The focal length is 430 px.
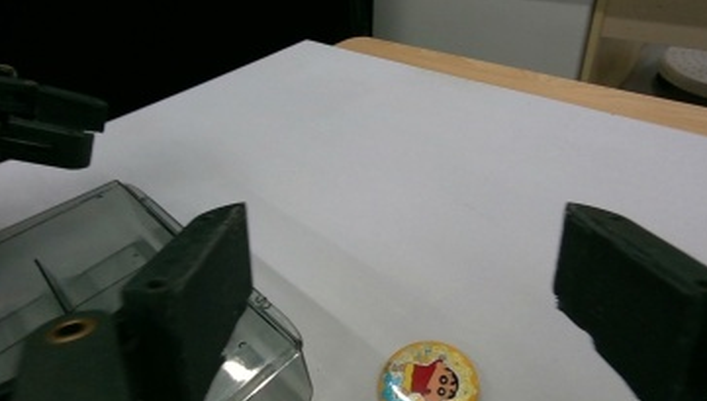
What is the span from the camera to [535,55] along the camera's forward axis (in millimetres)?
1375

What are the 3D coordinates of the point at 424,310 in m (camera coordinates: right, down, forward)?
(0.037, 0.058, 0.224)

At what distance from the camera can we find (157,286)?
66 millimetres

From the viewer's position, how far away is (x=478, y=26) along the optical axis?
1418 mm

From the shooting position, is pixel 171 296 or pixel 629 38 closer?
pixel 171 296

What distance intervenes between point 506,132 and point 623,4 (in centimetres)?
116.5

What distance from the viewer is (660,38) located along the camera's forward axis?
1.172m

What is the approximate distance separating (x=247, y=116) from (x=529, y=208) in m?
0.285

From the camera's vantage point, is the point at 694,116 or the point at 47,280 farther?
the point at 694,116

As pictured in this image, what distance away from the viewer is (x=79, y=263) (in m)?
0.273

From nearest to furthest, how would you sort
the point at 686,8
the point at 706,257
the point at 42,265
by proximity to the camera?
the point at 706,257 < the point at 42,265 < the point at 686,8

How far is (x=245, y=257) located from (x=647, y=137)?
346 millimetres

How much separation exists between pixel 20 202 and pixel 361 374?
32.4 centimetres

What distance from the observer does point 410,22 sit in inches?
60.59

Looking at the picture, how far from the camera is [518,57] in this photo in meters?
1.407

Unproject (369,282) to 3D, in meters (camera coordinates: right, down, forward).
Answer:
(0.009, 0.047, 0.242)

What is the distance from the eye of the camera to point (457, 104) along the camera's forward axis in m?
0.399

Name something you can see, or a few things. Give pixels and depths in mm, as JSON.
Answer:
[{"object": "cartoon badge", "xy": [427, 386], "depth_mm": 184}]
